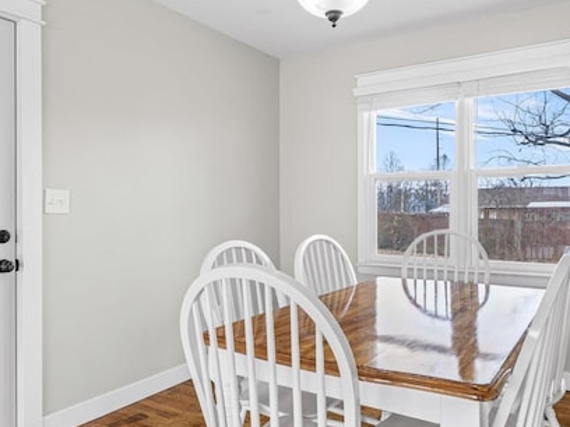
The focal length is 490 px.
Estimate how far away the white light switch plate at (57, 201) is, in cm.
250.8
